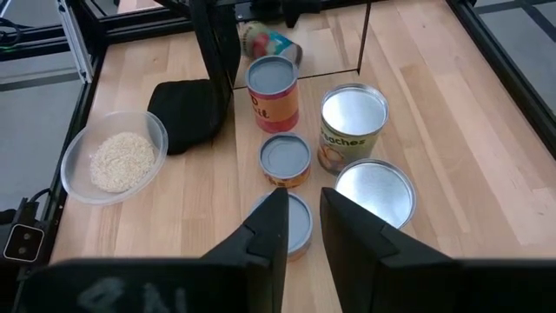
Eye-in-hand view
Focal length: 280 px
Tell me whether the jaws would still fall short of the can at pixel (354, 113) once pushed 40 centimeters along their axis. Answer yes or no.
no
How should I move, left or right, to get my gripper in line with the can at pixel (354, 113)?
Going by the photo, right.
